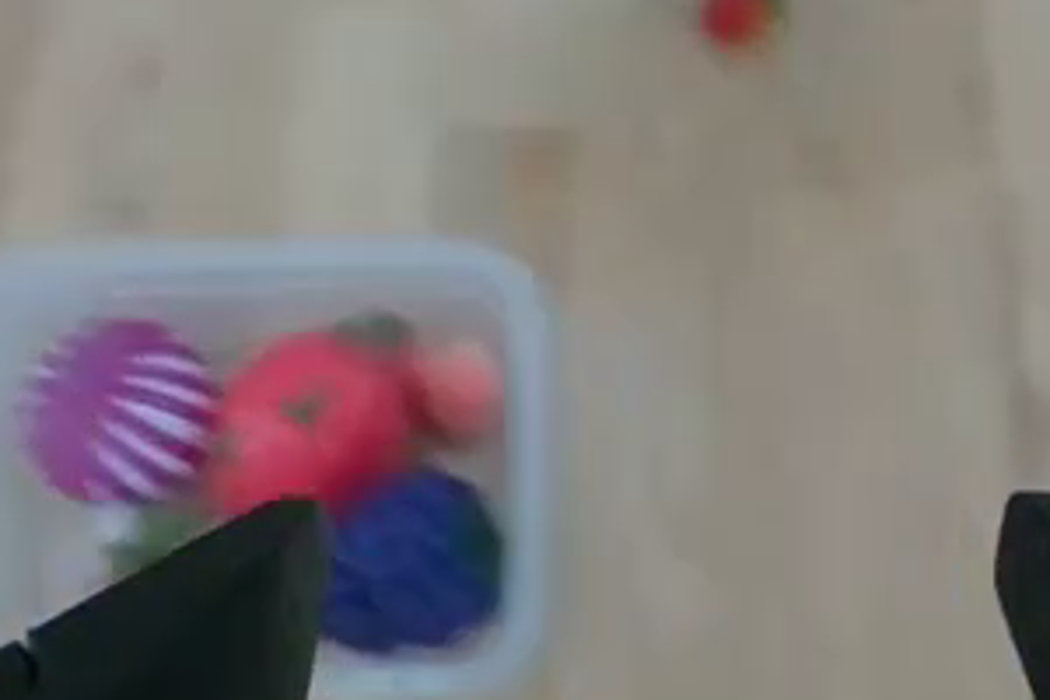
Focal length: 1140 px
Exceeds 12 cm in width: the magenta striped fruit? Return a boolean. -> False
Report the depth value at the magenta striped fruit. A rough figure will do. -> 31 cm
